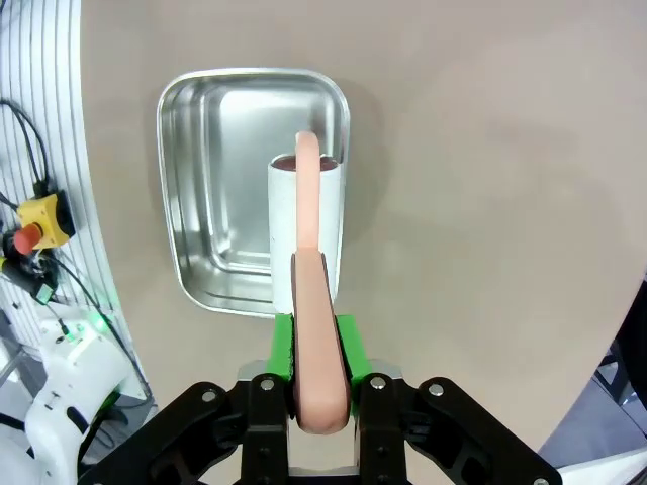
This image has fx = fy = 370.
Compare the spot at (428,229) with the spot at (441,328): which one is closer to the camera? The spot at (428,229).
How far does the camera sit from the spot at (579,303)? 32.7 cm.
Checking: how far is the spot at (584,176) from my camera right now? 26.7 cm.
Checking: how far is the spot at (499,220) from the spot at (579,303)? 15.2 cm.
Distance of the spot at (562,286) relative to the spot at (365,237)? 21.4 cm.
If I'm looking through this camera, how far away is the spot at (365,237)? 31.4 cm.
Tell me the distance from the viewpoint to the spot at (499,220). 29.5 cm.
How far away does the spot at (562,286) sit from the point where this was shot? 32.0 cm.
